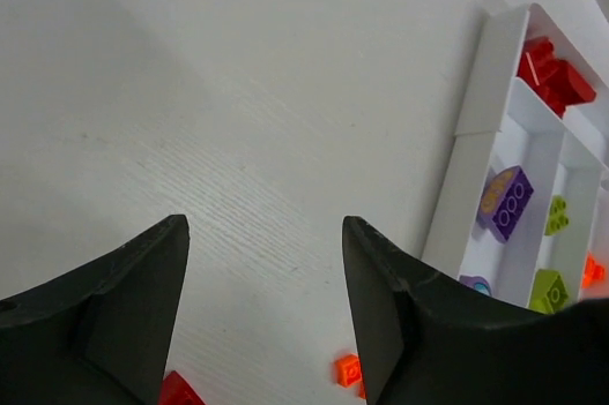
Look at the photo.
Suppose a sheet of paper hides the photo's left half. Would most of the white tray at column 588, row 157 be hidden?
no
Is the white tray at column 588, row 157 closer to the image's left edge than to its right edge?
no
